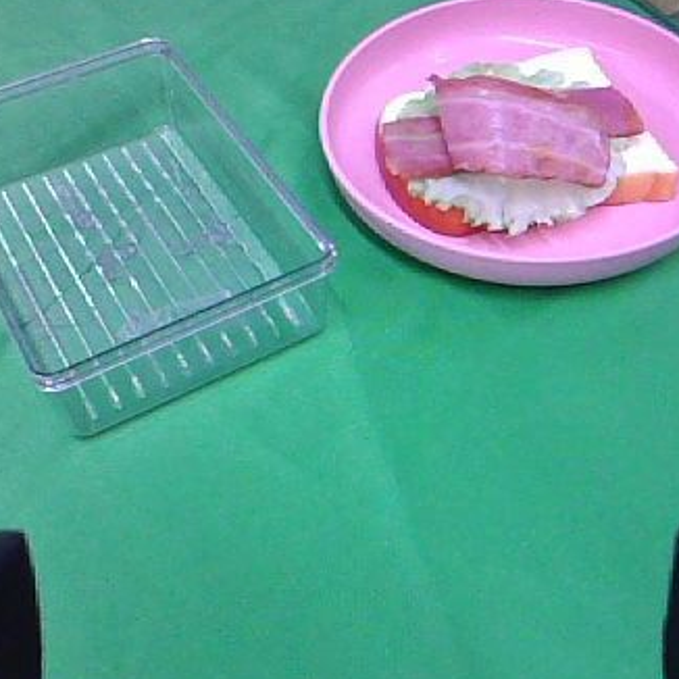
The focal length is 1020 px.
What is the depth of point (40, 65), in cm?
60.5
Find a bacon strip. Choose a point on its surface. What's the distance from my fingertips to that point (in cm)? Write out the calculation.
Where the fingertips would meet: pixel (347, 597), depth ≈ 12.1 cm
Bacon strip: pixel (507, 128), depth ≈ 47.0 cm
Ahead = object depth − fingertip depth = 47.0 − 12.1 = 34.9 cm
Right of the fingertips ≈ 7.3 cm
Down from the fingertips ≈ -12.3 cm
Distance = √(ahead² + right² + down²) = √(34.9² + 7.3² + (-12.3)²) = 37.7 cm
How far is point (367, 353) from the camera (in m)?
0.458
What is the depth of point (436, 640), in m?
0.370
